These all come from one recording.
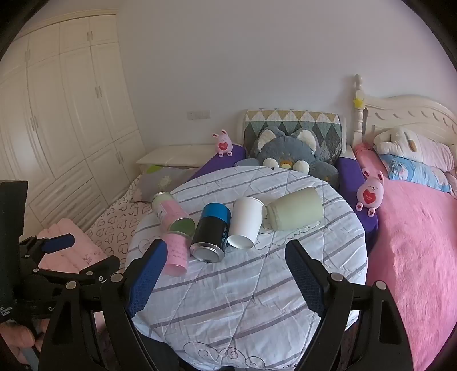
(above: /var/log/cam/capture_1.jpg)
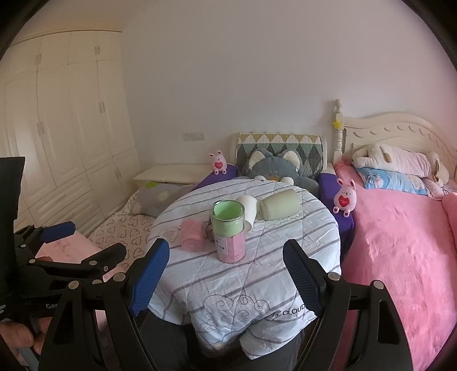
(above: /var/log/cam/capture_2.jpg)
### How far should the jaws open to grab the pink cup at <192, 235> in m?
0.063 m.

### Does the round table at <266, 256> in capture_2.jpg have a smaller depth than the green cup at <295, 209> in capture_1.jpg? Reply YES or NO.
NO.

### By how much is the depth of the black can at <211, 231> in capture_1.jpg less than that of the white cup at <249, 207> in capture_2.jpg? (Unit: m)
0.161 m.

